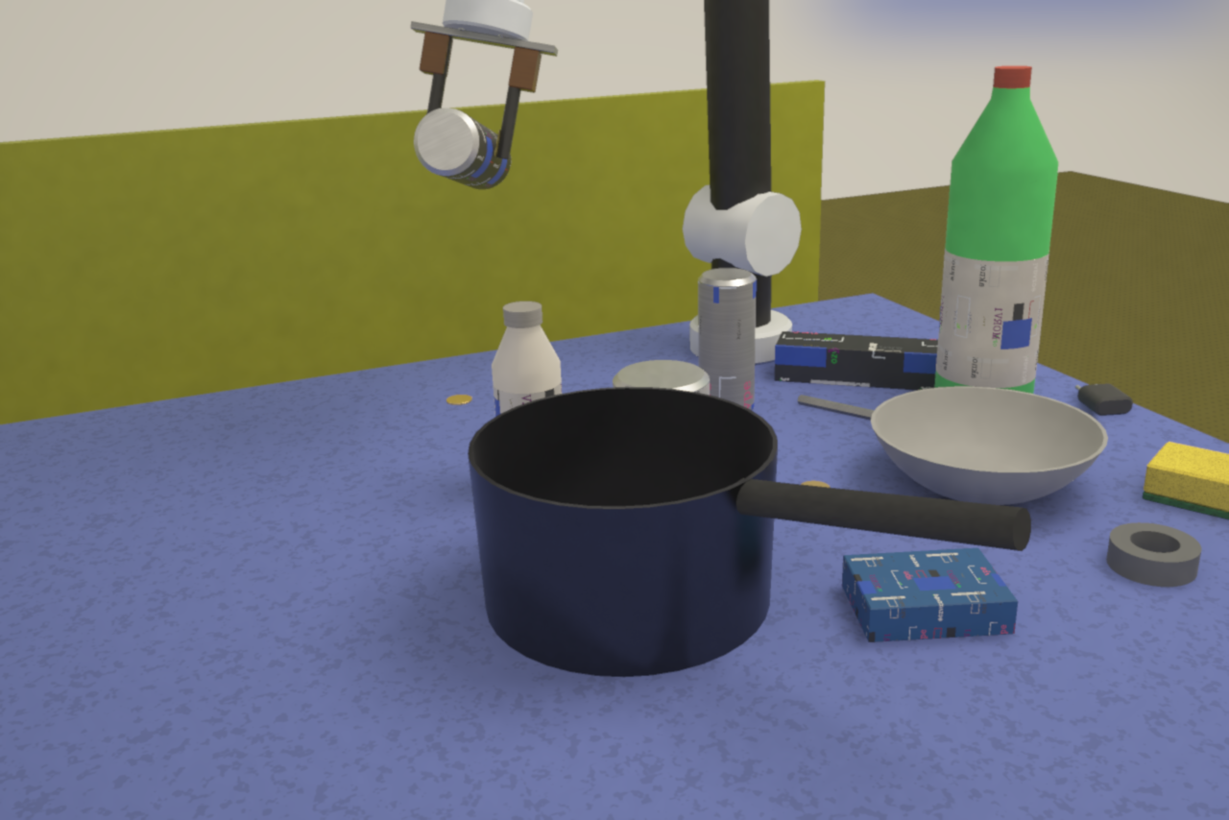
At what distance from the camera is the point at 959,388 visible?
98.9 cm

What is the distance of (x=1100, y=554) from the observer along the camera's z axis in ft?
2.661

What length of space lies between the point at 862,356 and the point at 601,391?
0.396 meters

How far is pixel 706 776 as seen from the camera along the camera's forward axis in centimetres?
60.4

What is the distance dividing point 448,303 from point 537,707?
0.818 metres

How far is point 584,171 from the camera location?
1417 mm

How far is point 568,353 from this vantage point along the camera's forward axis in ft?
4.162

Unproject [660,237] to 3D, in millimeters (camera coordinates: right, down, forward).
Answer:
(59, -225, 1485)

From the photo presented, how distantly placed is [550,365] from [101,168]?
2.075ft

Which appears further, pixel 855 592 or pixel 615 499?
pixel 615 499

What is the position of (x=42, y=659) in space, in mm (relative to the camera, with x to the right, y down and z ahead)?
(-366, 160, 730)

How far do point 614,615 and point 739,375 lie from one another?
1.402ft

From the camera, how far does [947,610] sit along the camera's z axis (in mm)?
710

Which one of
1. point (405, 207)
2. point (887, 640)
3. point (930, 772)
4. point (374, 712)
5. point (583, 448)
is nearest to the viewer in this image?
point (930, 772)

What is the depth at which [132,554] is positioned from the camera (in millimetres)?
859

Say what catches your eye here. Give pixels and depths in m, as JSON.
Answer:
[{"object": "coin", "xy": [459, 399], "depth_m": 1.138}]

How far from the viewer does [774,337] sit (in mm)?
1206

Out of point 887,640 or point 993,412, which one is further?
point 993,412
